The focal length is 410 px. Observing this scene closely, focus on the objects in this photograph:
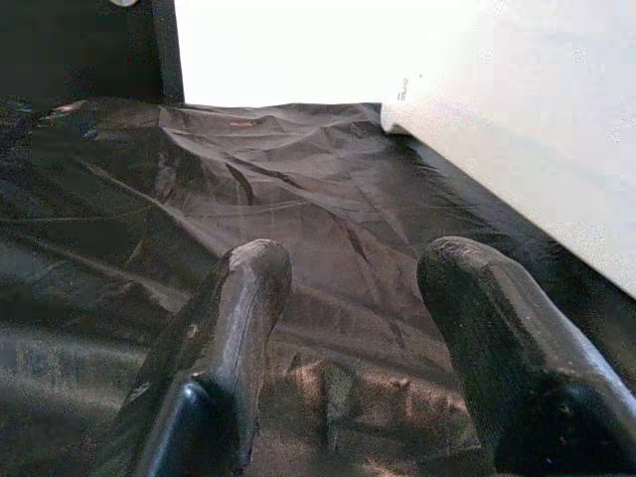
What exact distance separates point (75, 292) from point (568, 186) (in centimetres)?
29.7

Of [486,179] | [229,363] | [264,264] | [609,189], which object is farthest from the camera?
[486,179]

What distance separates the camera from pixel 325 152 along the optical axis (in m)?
0.43

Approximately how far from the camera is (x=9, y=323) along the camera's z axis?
0.593 ft

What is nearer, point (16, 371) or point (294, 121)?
point (16, 371)

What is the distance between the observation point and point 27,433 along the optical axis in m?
0.15

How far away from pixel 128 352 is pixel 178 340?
0.13 meters

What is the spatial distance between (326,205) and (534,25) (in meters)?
0.20

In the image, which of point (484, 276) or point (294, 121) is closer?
point (484, 276)

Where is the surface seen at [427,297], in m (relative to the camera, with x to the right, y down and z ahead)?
(0.026, 0.014, 0.099)

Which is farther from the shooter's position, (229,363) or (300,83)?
(300,83)

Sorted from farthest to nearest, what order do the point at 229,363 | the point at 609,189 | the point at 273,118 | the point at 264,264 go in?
the point at 273,118 > the point at 609,189 > the point at 264,264 > the point at 229,363

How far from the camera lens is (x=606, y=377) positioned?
0.06 metres

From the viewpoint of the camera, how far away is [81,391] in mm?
159

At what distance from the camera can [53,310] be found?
18.9cm

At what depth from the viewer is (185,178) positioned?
32.3 centimetres

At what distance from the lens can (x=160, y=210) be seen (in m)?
0.28

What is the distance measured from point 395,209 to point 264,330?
27.6cm

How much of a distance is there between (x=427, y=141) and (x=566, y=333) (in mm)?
367

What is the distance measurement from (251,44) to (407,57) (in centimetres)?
28.9

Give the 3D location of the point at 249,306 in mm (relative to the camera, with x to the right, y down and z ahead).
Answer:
(-12, 12, 70)

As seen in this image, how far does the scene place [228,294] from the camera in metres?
0.07

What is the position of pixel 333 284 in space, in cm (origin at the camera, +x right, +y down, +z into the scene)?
(0.7, 2.7, 23.9)
